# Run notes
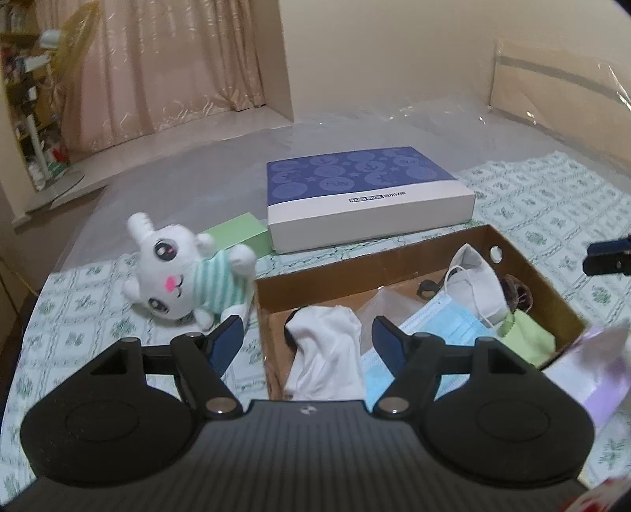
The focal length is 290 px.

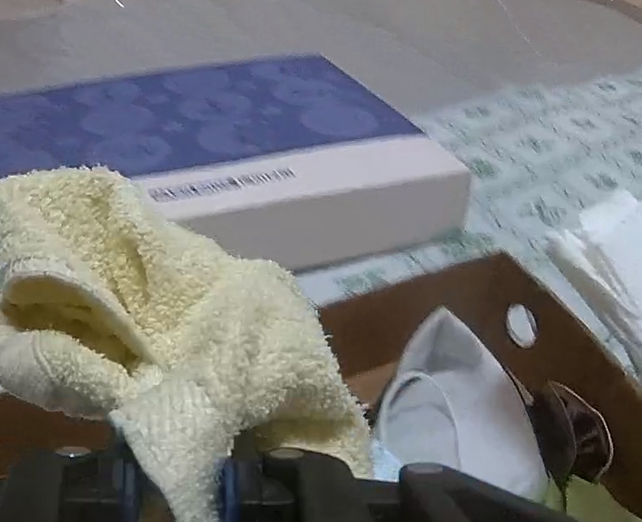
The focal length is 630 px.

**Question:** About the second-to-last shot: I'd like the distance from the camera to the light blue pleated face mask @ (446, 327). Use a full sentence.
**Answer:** The range from the camera to the light blue pleated face mask @ (446, 327) is 275 millimeters.

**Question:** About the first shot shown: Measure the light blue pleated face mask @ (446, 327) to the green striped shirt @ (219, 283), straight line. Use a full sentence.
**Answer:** The distance from the light blue pleated face mask @ (446, 327) to the green striped shirt @ (219, 283) is 261 millimeters.

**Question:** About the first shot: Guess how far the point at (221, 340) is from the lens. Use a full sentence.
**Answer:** The camera is separated from the point at (221, 340) by 107 millimeters.

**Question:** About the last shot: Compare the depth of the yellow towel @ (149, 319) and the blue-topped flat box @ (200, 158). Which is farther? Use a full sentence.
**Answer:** Given the yellow towel @ (149, 319) and the blue-topped flat box @ (200, 158), the farther one from the lens is the blue-topped flat box.

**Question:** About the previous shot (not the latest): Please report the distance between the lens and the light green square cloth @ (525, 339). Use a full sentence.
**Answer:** Seen from the camera, the light green square cloth @ (525, 339) lies at a depth of 247 millimeters.

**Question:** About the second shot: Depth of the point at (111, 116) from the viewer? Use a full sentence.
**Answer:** Looking through the camera, the point at (111, 116) is about 500 millimeters away.

